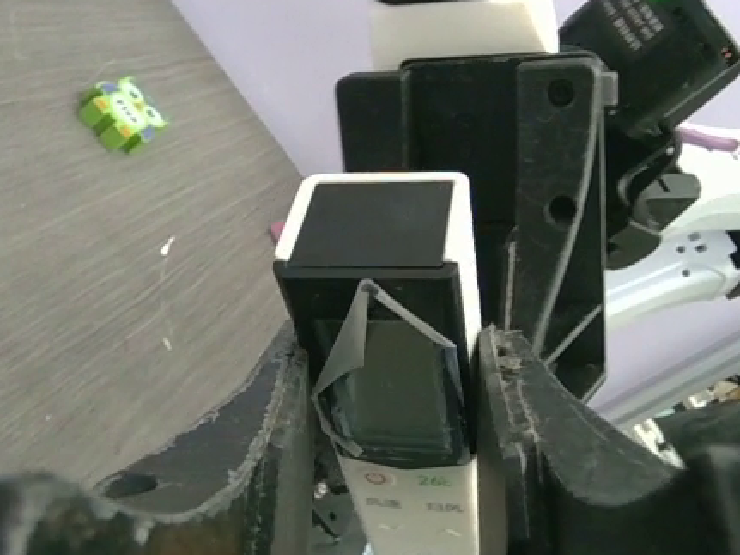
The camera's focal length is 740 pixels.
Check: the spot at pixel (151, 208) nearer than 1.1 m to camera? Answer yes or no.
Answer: yes
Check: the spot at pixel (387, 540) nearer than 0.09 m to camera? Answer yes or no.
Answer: no
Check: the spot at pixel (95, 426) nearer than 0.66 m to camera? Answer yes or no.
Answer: yes
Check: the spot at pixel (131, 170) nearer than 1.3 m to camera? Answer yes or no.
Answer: yes
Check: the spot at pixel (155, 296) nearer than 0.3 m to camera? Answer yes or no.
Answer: no
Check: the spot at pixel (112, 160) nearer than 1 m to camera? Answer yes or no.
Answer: yes
